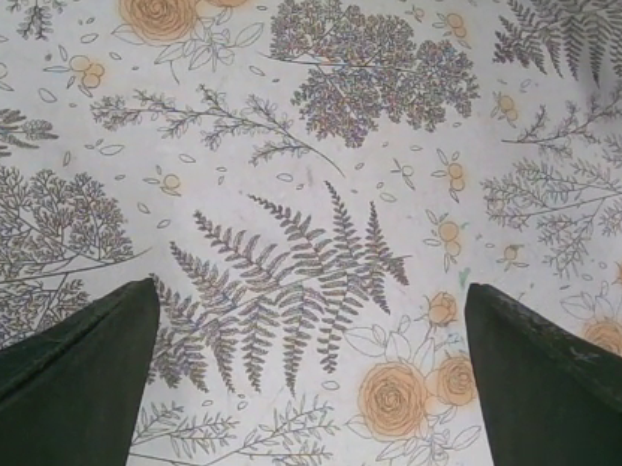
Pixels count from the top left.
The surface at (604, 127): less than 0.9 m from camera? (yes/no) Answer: Yes.
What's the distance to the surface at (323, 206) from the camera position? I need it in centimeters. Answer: 34.2 cm.
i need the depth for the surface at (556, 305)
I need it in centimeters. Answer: 38.3 cm.
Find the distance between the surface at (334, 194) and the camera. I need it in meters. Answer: 0.345 m.
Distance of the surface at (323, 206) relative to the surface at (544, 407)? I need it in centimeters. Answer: 24.9 cm.
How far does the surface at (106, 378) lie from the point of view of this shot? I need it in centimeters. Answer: 11.5 cm.
